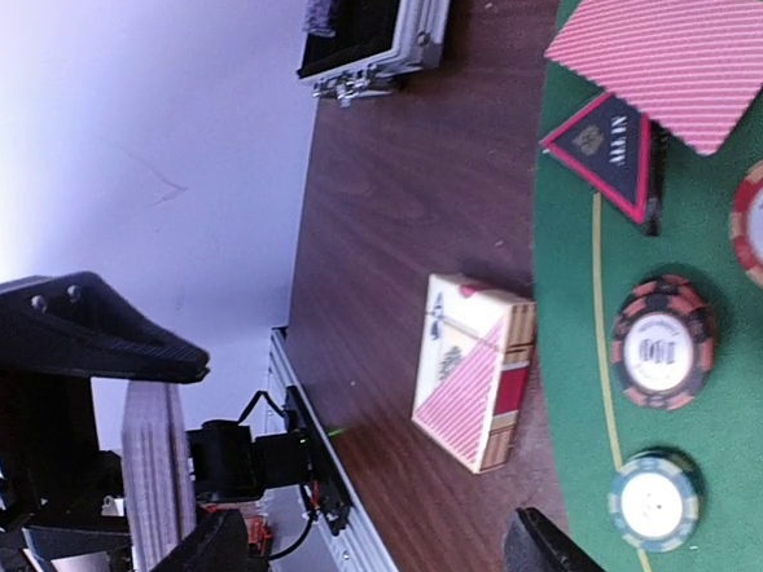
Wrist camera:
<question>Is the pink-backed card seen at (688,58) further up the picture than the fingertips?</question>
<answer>yes</answer>
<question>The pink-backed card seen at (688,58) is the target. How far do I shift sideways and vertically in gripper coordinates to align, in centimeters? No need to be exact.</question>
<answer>right by 11 centimeters, then up by 12 centimeters</answer>
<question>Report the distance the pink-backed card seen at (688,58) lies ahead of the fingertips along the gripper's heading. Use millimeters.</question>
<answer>68 millimeters</answer>
